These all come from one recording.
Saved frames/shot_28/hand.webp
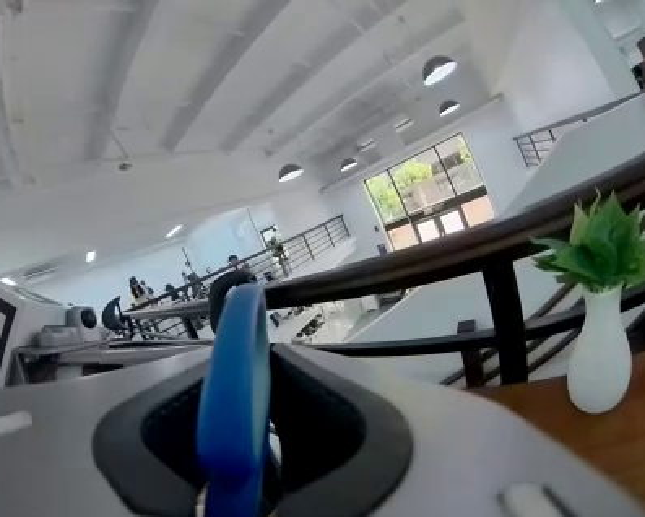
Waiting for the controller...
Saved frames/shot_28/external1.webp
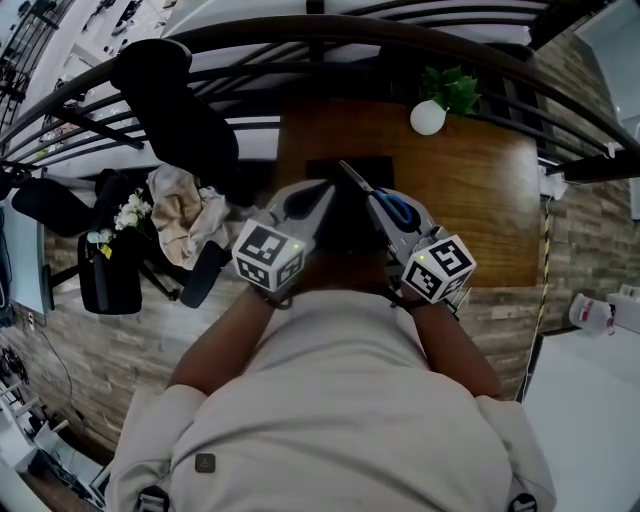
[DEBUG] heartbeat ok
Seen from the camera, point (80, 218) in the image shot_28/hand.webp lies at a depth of 2.80m.
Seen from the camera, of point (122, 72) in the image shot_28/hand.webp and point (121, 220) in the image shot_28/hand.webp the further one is point (121, 220) in the image shot_28/hand.webp.
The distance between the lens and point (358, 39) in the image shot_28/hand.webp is 3.10m.
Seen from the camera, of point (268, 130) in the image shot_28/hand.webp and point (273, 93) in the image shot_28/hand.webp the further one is point (268, 130) in the image shot_28/hand.webp.
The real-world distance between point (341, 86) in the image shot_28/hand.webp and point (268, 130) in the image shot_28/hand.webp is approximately 1.82m.
